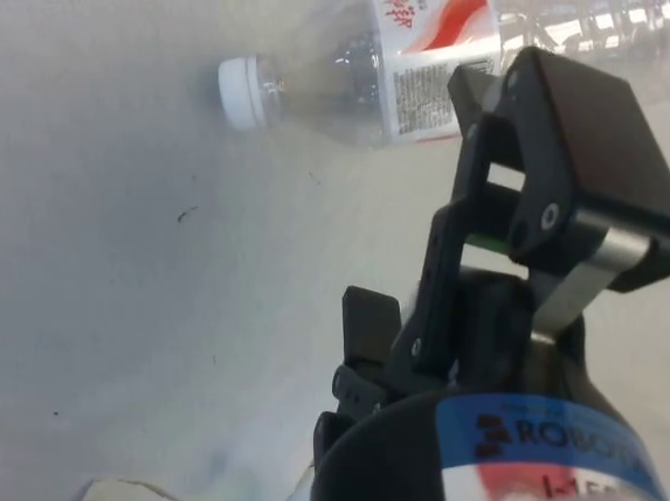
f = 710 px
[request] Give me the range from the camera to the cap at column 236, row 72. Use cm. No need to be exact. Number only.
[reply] 32
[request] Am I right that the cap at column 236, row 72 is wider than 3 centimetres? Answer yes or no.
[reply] no
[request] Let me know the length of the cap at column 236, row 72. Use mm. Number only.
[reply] 32
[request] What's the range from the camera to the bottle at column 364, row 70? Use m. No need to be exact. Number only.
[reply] 0.31
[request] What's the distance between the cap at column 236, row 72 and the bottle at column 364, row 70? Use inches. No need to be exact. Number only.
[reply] 2
